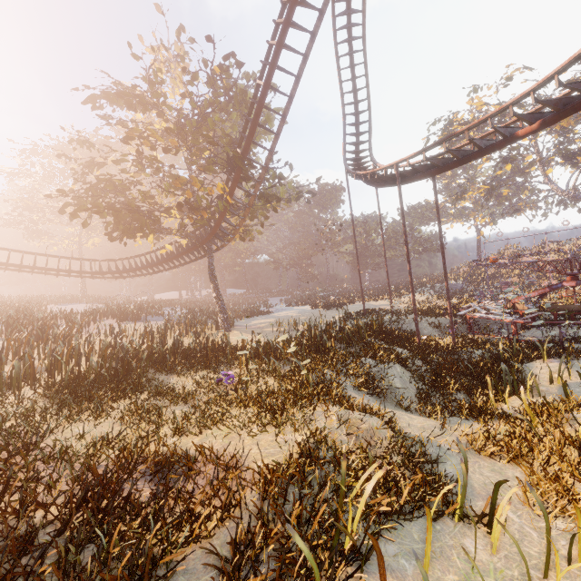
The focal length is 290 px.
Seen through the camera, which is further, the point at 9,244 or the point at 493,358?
the point at 9,244

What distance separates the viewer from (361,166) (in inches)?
900

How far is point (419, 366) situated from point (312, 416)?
23.3ft

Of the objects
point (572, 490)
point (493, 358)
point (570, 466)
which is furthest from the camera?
point (493, 358)

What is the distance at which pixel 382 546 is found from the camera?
380 cm

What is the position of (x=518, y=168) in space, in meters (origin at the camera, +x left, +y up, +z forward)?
(-44.75, 23.93, 56.94)

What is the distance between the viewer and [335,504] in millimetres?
4258

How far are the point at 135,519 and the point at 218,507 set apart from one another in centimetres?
114

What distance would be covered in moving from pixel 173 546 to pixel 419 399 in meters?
8.87

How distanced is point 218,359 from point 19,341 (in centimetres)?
781

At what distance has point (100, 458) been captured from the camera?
17.4ft

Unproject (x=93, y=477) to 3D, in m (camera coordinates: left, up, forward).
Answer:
(3.09, -2.93, 4.57)

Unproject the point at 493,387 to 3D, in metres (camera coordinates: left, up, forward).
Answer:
(-6.68, -3.18, 9.56)

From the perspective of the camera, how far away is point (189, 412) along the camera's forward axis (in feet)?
26.7

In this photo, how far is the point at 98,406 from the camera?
7605mm

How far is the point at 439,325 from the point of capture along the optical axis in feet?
65.0

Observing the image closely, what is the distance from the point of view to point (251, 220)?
2120cm

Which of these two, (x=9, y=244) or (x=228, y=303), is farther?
(x=9, y=244)

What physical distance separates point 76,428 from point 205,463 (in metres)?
3.55

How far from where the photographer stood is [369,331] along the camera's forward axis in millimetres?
15438

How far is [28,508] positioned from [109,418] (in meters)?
3.34

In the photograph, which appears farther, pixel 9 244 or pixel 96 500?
pixel 9 244

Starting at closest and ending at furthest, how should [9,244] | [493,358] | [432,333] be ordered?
[493,358] → [432,333] → [9,244]
